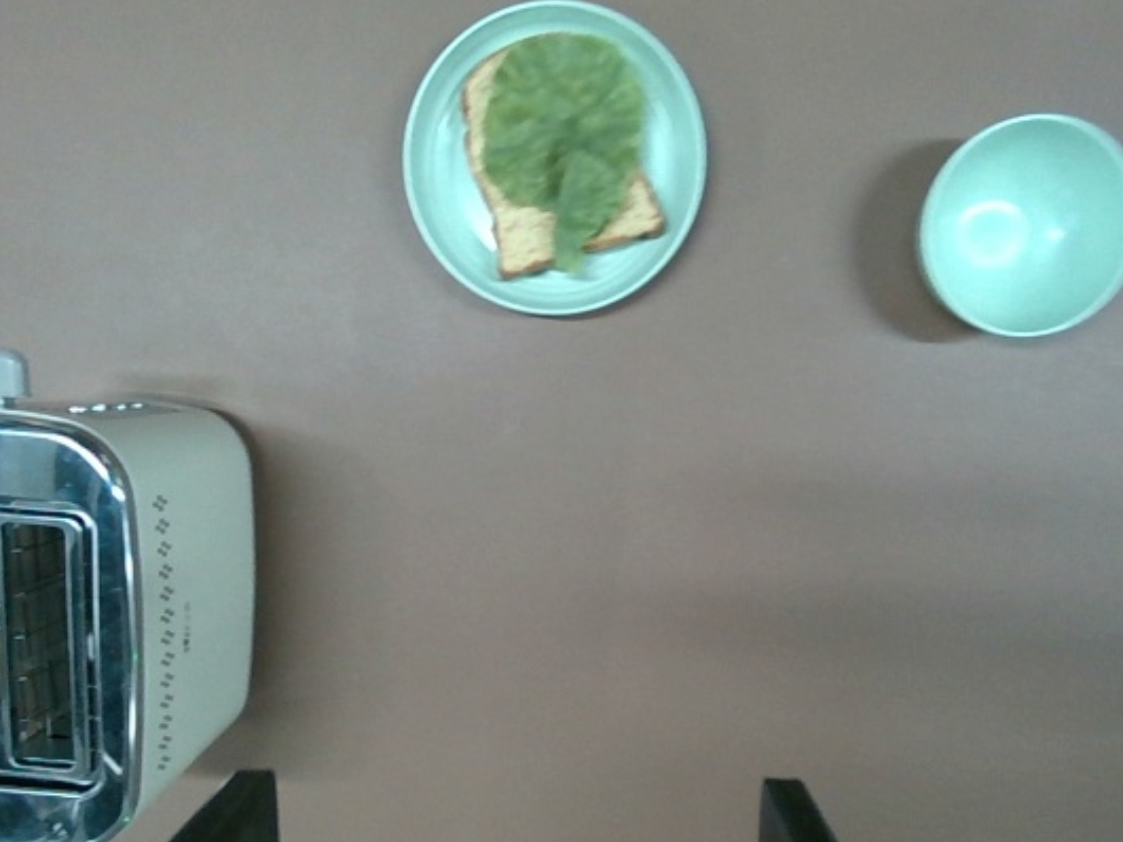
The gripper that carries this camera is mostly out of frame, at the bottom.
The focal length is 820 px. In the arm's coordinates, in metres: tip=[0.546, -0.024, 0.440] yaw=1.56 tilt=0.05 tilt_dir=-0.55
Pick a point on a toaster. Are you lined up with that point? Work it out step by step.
Toaster: pixel (68, 608)
Where the gripper would land: (572, 519)
Gap right in the picture ~ -0.272 m
Gap up in the picture ~ -0.020 m
Picture right, in the arm's axes = (cos(yaw), sin(yaw)) = (cos(1.56), sin(1.56)) = (0.011, 1.000)
Picture up, in the arm's axes = (-sin(yaw), cos(yaw)) = (-1.000, 0.011)
Move = gap right * picture right + gap up * picture up = -0.272 * (0.011, 1.000) + (-0.020) * (-1.000, 0.011) = (0.017, -0.272) m
Target = tip + move = (0.546, -0.024) + (0.017, -0.272) = (0.563, -0.296) m
Distance to move = sqrt(0.017**2 + (-0.272)**2) = 0.273 m
Lined up (within 0.02 m)? 0.273 >= 0.02, so no
